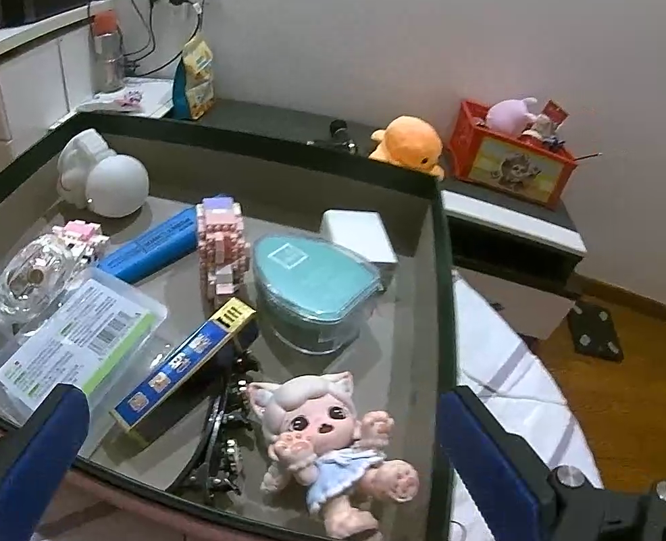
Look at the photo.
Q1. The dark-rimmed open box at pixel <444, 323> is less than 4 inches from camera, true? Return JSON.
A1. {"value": false}

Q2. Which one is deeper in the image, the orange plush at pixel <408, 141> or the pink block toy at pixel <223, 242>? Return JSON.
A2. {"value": "orange plush"}

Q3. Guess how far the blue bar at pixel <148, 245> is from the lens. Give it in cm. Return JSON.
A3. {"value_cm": 23.6}

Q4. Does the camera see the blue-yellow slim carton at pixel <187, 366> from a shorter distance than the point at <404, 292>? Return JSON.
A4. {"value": true}

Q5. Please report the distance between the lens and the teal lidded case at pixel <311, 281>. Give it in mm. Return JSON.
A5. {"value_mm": 212}

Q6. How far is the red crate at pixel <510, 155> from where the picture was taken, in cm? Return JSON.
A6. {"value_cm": 99.7}

